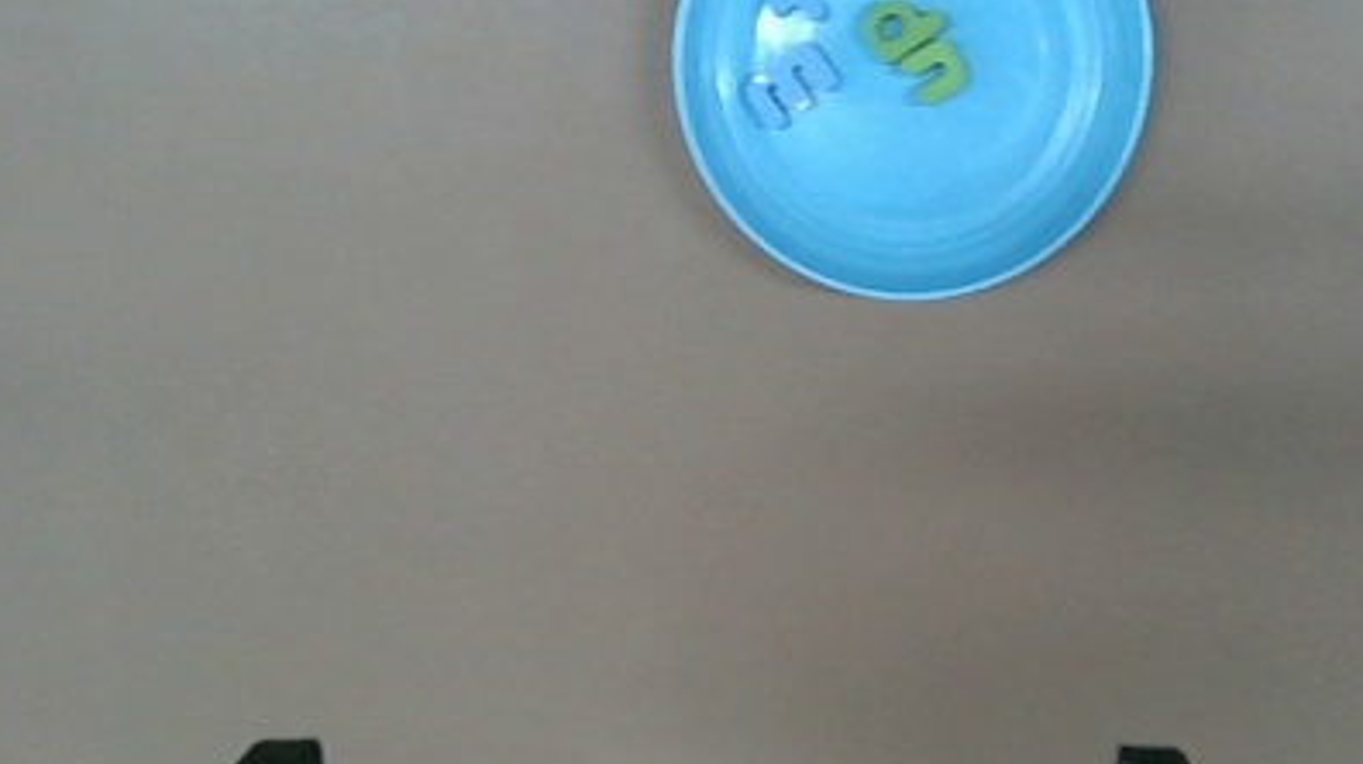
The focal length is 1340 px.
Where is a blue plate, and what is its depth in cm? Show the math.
Position in the image: (1037, 187)
Edge pixels: (672, 60), (1154, 60)
Size in pixels = 1154 - 672 = 482 px
True size ≈ 20.3 cm
Distance = focal length × true size / size in pixels = 1340 × 20.3 / 482 = 56.4 cm
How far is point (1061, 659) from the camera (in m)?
0.636
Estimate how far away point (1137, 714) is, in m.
0.641
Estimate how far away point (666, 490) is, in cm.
62.2
